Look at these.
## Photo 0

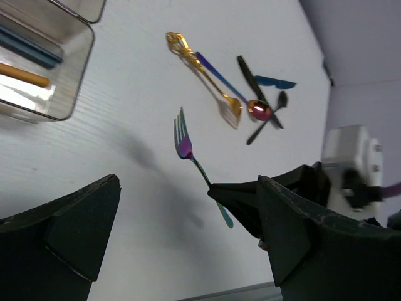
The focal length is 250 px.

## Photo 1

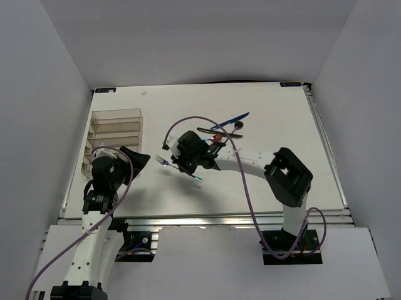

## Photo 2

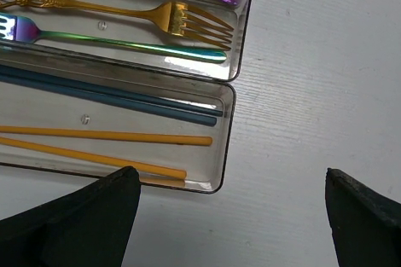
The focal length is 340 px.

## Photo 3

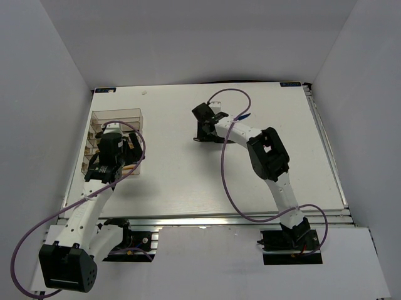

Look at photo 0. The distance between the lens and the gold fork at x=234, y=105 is 400 mm.
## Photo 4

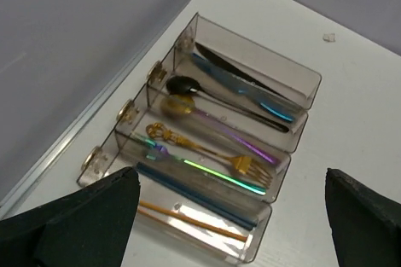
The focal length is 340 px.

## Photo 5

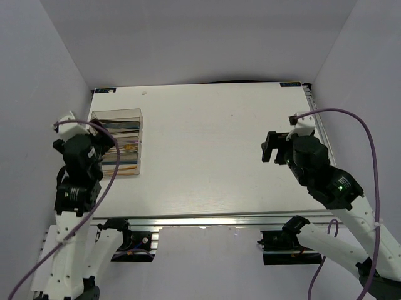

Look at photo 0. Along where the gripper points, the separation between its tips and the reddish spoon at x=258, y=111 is 275 mm.
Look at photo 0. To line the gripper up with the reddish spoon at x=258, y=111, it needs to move 122 mm to the right.
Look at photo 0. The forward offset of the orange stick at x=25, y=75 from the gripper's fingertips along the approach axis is 95 mm.
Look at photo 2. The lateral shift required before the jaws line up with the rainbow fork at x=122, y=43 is 96 mm to the left.
